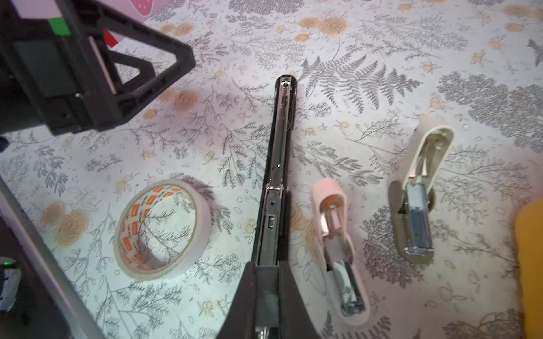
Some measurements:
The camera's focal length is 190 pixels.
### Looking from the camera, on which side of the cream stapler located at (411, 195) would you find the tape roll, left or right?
left

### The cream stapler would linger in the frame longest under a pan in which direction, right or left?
right

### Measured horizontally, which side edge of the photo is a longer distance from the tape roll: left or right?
right

